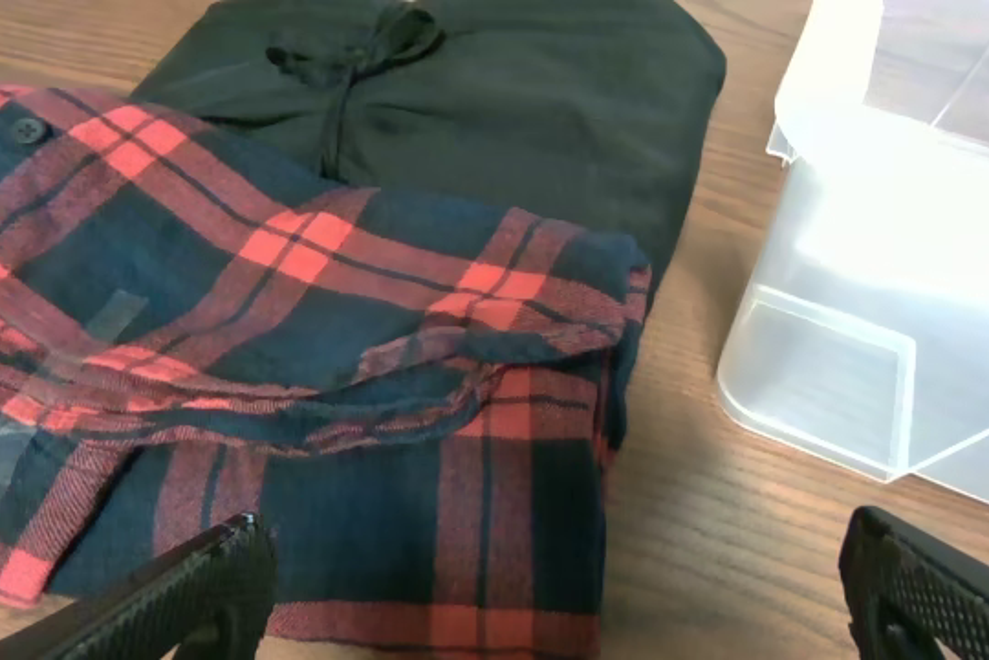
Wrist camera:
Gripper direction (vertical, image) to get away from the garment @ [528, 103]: down.
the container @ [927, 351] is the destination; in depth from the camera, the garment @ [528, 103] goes closer
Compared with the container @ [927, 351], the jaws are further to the left in the image.
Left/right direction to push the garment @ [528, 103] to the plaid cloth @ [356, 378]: left.
